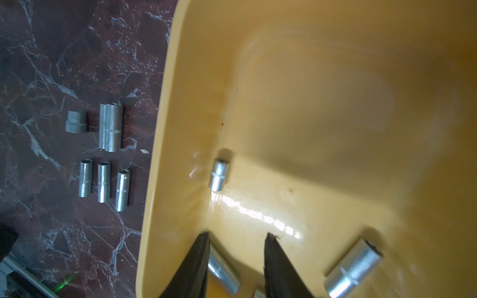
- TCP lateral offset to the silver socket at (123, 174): 4.9 in left
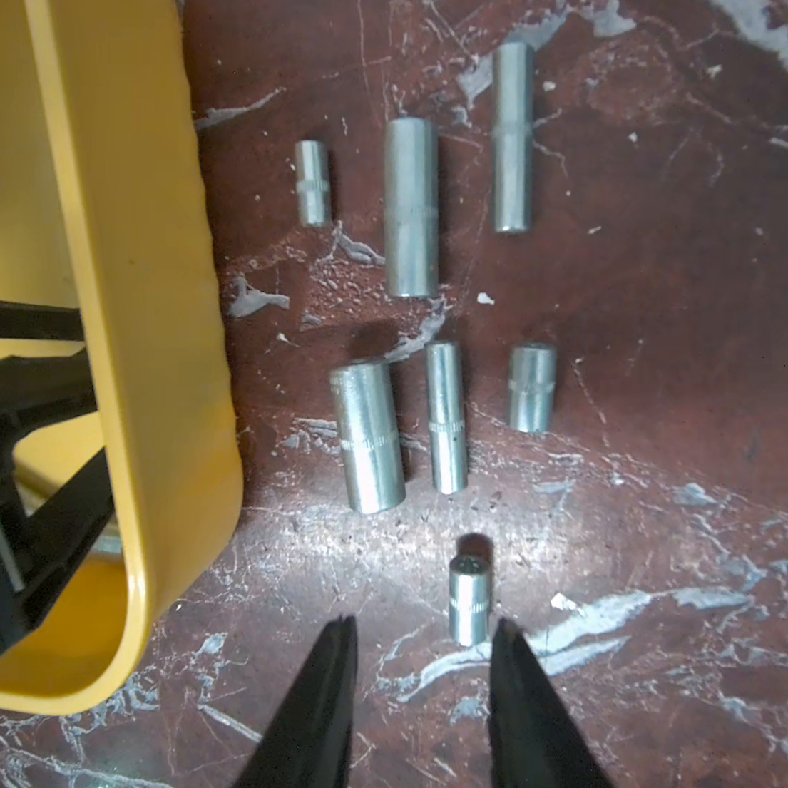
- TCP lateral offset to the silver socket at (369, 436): 0.7 in left
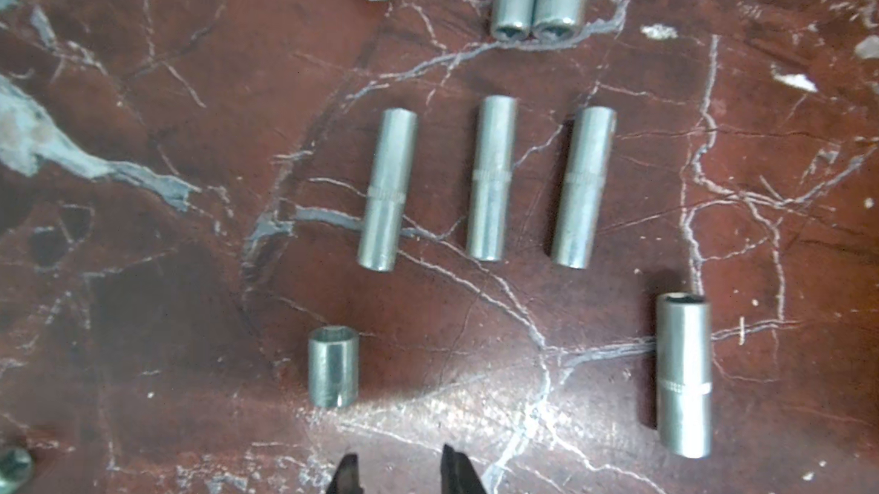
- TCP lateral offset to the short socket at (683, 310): 3.6 in right
